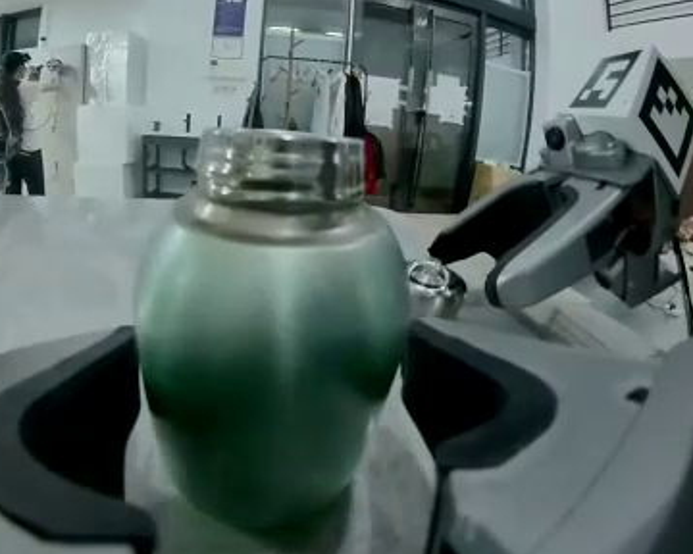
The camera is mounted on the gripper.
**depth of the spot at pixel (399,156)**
3.250 m.

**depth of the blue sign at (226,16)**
1.785 m.

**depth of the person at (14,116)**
0.922 m.

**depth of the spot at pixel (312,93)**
2.393 m.

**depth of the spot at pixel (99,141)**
1.651 m.

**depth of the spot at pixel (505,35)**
2.913 m.

